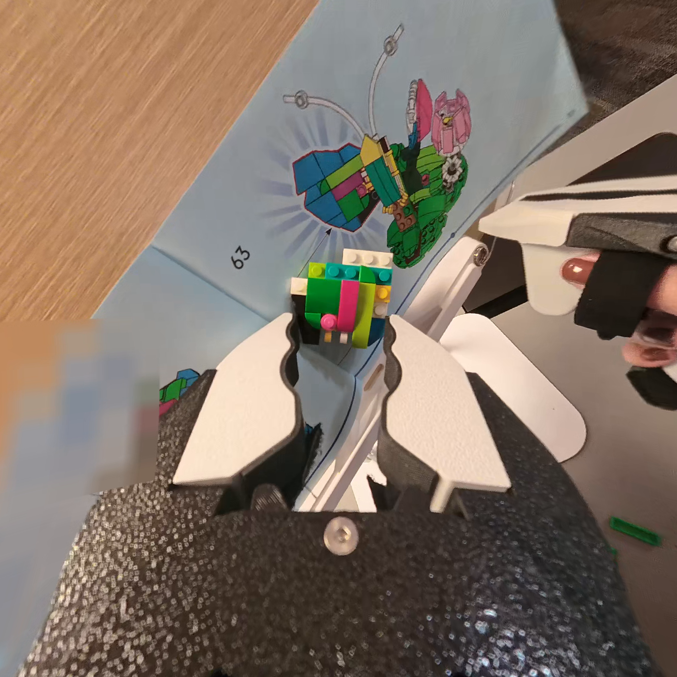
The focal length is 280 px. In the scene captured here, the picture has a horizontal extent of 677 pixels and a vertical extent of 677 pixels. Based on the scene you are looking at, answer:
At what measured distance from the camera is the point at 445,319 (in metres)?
0.163

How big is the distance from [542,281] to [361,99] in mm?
129

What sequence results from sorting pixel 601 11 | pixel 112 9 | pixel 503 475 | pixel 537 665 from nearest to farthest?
pixel 537 665 → pixel 503 475 → pixel 112 9 → pixel 601 11

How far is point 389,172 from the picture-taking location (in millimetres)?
128

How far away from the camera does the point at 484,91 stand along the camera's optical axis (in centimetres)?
12.9

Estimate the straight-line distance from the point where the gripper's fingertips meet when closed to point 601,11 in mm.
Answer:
2318

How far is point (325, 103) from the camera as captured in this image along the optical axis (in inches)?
4.29

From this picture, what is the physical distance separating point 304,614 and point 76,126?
5.63 inches

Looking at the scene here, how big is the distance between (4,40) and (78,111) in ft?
0.065

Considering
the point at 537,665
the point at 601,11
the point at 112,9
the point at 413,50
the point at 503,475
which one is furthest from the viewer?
the point at 601,11

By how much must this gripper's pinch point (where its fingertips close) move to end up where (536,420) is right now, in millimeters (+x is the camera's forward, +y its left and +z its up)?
(110, -177, -83)

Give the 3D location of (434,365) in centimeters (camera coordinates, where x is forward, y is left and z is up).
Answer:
(9.6, -3.2, -0.9)

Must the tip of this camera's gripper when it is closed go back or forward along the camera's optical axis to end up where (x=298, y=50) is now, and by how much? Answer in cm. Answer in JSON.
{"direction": "back", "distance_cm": 4.3}

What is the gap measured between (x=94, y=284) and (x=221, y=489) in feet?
0.319

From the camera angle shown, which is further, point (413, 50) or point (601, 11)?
point (601, 11)

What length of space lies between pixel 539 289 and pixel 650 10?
2.101 metres

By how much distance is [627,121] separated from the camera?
325mm

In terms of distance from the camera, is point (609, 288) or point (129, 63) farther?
point (609, 288)

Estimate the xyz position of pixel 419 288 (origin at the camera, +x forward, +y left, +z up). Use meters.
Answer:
(0.157, -0.045, 0.028)

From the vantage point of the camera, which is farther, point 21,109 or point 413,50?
point 413,50

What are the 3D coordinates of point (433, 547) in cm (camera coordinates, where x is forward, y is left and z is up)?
(4.8, -1.6, -3.6)

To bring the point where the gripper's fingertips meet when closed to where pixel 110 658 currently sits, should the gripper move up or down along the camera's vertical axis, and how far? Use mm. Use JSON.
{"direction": "down", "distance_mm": 51}

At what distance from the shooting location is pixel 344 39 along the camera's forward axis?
0.104 m

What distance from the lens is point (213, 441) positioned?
6.9 centimetres

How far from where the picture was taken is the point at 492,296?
32.6 centimetres

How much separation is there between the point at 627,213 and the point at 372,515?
0.152 m

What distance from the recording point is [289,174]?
114 mm
